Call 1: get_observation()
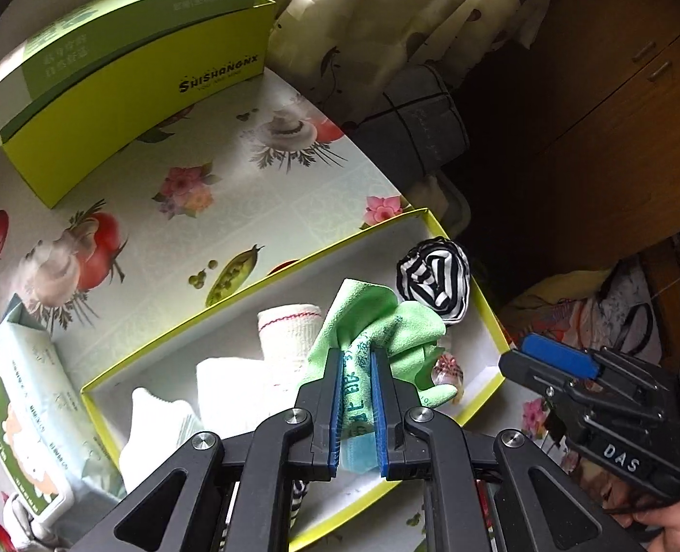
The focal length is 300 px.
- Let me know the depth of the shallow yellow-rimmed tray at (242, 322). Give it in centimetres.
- The distance from the camera to the shallow yellow-rimmed tray at (242, 322) is 19 centimeters.
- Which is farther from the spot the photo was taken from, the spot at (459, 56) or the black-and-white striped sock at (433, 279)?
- Of the spot at (459, 56) and the black-and-white striped sock at (433, 279), the camera is farther from the spot at (459, 56).
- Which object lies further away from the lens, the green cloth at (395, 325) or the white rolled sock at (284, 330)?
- Ranking the green cloth at (395, 325) and the white rolled sock at (284, 330) by depth, the farther comes out as the white rolled sock.
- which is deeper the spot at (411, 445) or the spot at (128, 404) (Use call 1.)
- Checking the spot at (411, 445) against the spot at (128, 404), the farther from the camera turns out to be the spot at (128, 404).
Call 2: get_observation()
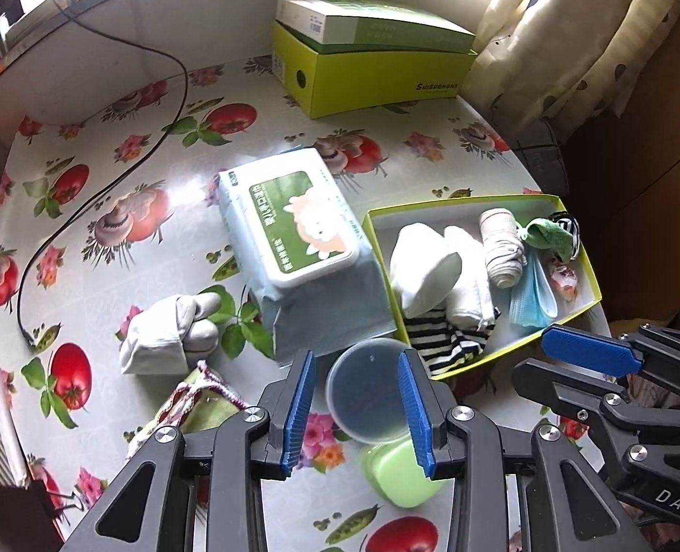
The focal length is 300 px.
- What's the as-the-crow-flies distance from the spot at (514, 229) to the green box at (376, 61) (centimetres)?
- The straight-line distance between the spot at (514, 229) and the green box at (376, 61) is 25 centimeters.
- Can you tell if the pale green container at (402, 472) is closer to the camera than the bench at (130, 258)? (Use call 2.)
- yes
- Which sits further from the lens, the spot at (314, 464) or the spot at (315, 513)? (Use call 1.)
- Of the pair the spot at (315, 513) and the spot at (314, 464), the one farther out is the spot at (315, 513).
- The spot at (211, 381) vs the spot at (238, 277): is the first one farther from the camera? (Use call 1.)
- no
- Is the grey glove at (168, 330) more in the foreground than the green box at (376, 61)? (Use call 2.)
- yes
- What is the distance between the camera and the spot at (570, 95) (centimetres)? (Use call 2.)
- The distance between the camera and the spot at (570, 95) comes out to 52 centimeters.
